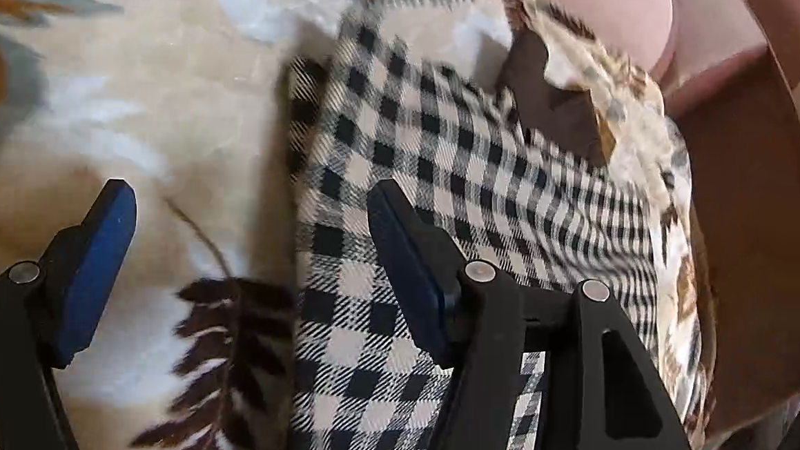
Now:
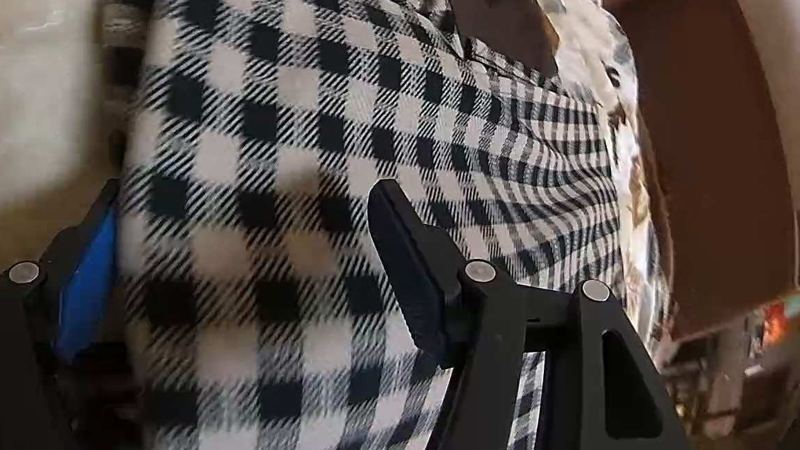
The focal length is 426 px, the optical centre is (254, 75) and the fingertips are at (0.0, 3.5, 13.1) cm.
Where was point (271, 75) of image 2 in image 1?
[392, 129]
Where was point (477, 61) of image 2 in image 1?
[534, 147]
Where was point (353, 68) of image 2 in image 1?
[442, 133]
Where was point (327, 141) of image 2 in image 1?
[423, 175]
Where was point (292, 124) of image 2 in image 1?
[403, 160]
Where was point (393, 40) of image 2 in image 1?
[470, 120]
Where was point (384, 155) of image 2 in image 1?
[458, 194]
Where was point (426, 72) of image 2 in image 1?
[491, 144]
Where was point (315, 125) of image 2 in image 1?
[416, 164]
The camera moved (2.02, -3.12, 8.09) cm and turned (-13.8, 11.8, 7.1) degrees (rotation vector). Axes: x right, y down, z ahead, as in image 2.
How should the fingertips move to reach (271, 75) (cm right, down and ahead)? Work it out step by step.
Same point in image 1: (392, 129)
Lens distortion: small
With the camera's turn undone = (392, 129) rotated by (13.8, -11.8, -7.1) degrees = (299, 14)
Shift in y = 14 - 75 = -61 px
Pixels from centre = 14 - 75 = -61 px
Depth = (focal length * move down - pixels from centre * move ahead) / shift = (426 * (-3.12) - (-61) * 8.09) / (-61) = (-1329.12 - (-493.49)) / (-61) = -835.63 / (-61) = 13.7 cm
Right of the camera = (x - centre x) * depth / focal length = (271 - 254) * 13.7 / 426 = 0.5 cm
Down from the camera = (y - centre y) * depth / focal length = (75 - 75) * 13.7 / 426 = 0.0 cm
From the fingertips = (right, down, depth) - fingertips = (0.5, 0.0, 13.7) - (0.0, 3.5, 13.1) = (0.5, -3.5, 0.6) cm
Between the fingers? no
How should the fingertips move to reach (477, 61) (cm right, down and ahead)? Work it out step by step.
Same point in image 1: (534, 147)
Lens distortion: too large to triangulate
Depth by eye: about 23.6 cm
Right of the camera: about 13.7 cm
Down from the camera: about -0.9 cm
From the fingertips = (right, down, depth) - fingertips = (13.7, -0.9, 23.6) - (0.0, 3.5, 13.1) = (13.7, -4.4, 10.5) cm
Between the fingers? no
